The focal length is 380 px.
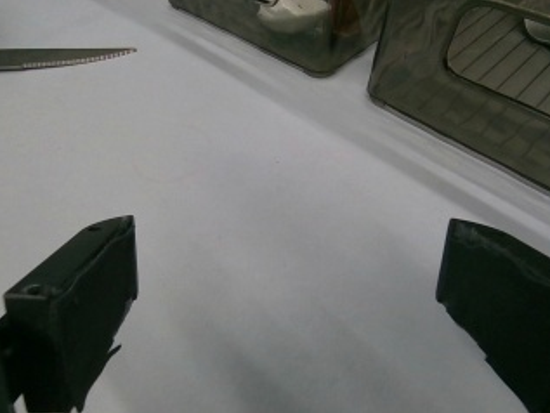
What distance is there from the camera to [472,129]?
171 mm

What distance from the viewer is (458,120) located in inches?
6.81

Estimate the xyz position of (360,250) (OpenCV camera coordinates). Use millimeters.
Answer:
(32, 17, 148)

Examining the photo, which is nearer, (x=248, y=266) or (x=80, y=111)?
(x=248, y=266)

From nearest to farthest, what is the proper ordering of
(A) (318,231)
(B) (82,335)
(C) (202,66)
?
(B) (82,335), (A) (318,231), (C) (202,66)

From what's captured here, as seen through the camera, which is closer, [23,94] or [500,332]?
[500,332]

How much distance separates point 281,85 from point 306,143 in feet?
0.154

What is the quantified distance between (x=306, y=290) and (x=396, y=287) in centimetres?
3.2

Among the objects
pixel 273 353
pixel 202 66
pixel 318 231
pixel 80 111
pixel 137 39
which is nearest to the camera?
pixel 273 353

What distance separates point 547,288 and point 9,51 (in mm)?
311

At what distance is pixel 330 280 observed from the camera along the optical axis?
14.1cm

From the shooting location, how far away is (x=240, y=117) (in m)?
0.197

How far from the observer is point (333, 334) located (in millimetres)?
129

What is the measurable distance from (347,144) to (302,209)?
4.5 cm

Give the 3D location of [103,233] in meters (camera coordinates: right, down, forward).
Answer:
(-0.037, 0.006, 0.079)

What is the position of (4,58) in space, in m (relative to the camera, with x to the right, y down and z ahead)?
(-0.180, -0.099, 0.237)

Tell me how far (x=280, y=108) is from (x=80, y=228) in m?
0.114

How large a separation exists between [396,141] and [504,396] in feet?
0.366

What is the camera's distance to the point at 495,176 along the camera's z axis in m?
0.171

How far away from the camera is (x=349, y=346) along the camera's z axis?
0.415ft

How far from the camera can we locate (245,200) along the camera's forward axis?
16.4 cm

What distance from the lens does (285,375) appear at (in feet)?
0.396
